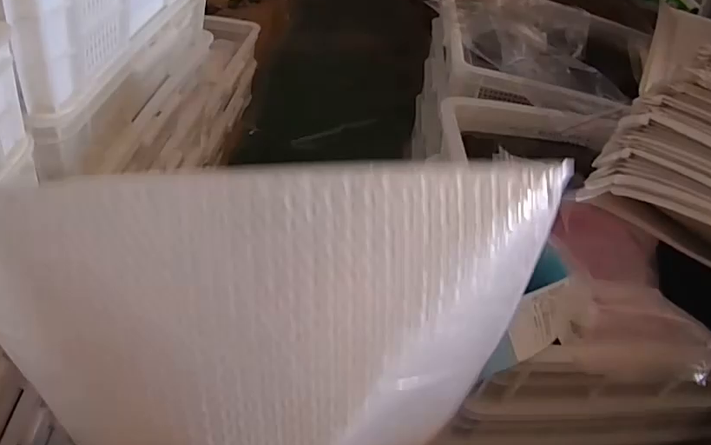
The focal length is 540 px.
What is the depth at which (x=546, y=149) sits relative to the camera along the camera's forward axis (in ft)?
2.342

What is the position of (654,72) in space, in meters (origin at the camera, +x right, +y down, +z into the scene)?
(0.514, -0.262, 0.786)

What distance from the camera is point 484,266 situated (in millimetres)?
224

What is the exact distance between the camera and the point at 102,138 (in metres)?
0.492

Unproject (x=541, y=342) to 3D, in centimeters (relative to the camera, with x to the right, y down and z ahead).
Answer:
(15.6, 9.7, 41.9)

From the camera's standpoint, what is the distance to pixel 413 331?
0.221 m

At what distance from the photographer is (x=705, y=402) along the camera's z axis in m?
0.488

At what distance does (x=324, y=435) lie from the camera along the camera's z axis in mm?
224

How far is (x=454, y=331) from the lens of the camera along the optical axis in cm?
23.4

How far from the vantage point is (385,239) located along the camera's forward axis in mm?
212

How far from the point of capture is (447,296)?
8.75 inches
